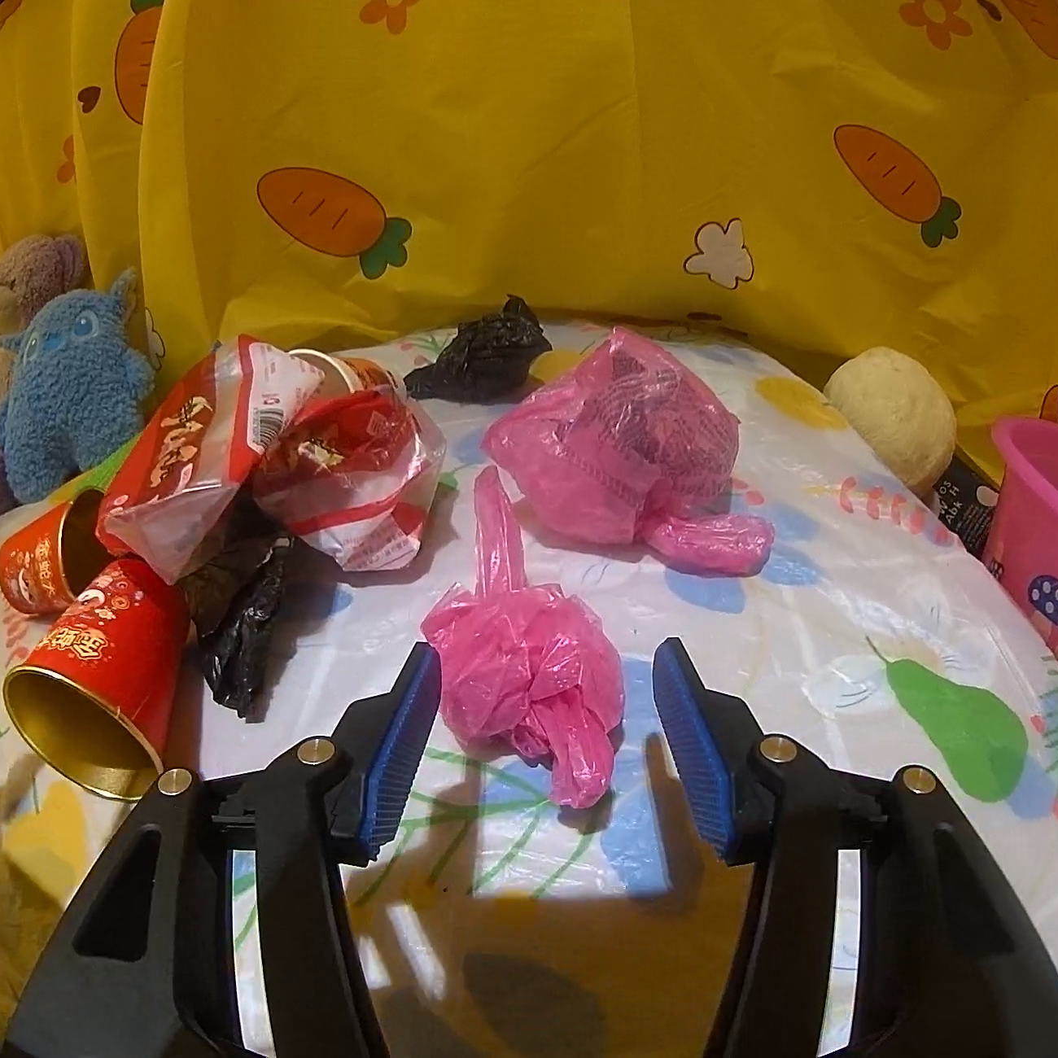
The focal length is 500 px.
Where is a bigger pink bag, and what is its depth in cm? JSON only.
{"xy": [620, 439], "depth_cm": 19.4}
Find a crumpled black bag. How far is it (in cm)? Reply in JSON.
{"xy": [482, 354], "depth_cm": 33.8}
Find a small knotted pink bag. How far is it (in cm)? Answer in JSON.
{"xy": [526, 675], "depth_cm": 13.6}
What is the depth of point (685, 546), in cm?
21.7
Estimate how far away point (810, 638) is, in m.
0.19
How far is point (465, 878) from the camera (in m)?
0.12
